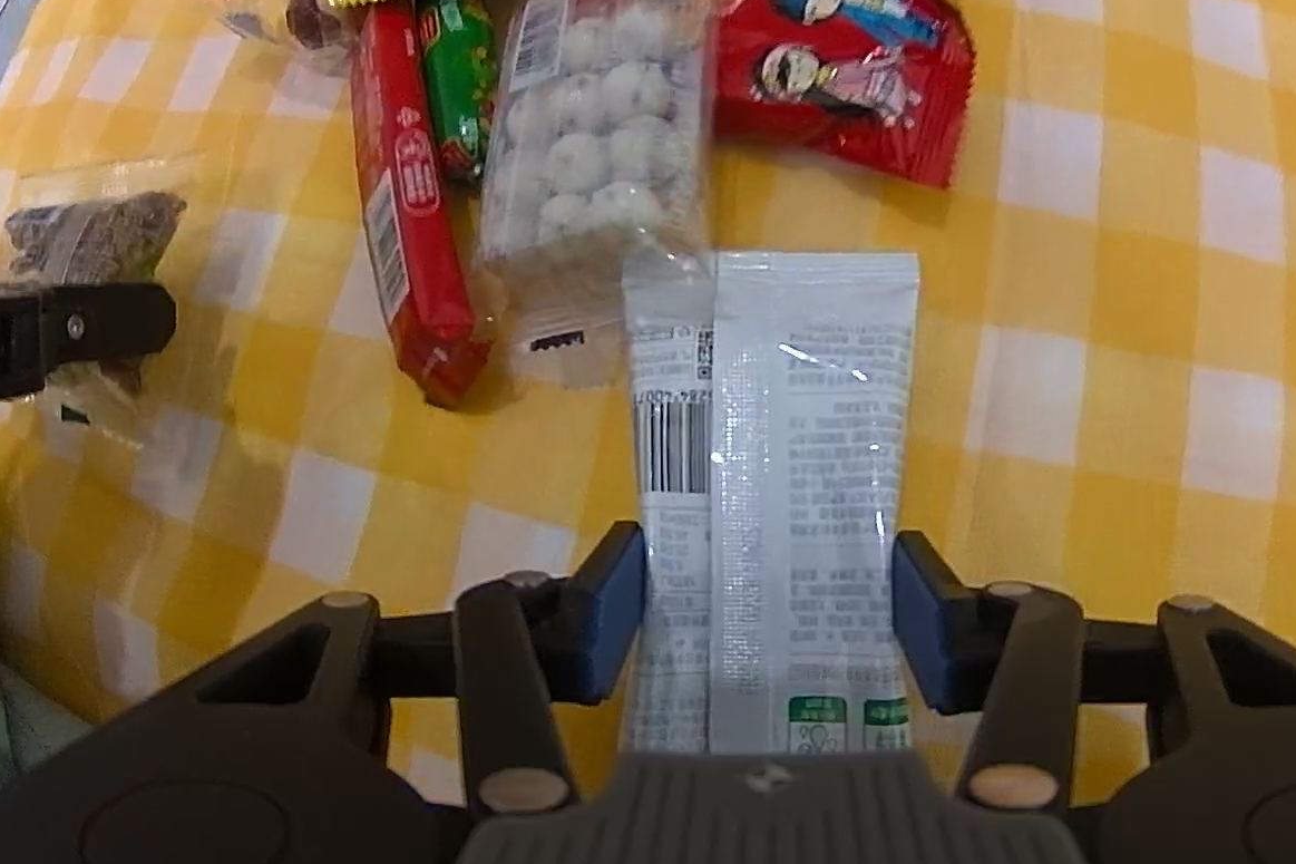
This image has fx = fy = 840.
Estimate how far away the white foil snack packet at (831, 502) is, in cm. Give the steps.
Physical span ≈ 3.1 cm
Endpoints: (711, 501), (897, 504)
Span in pixels = sqrt((897 - 711)^2 + (504 - 501)^2) = 186 px
Depth = focal length * physical span / span in pixels = 840 * 3.1 / 186 = 14.0 cm
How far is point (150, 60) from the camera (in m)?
0.239
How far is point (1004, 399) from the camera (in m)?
0.189
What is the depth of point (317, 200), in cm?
21.6
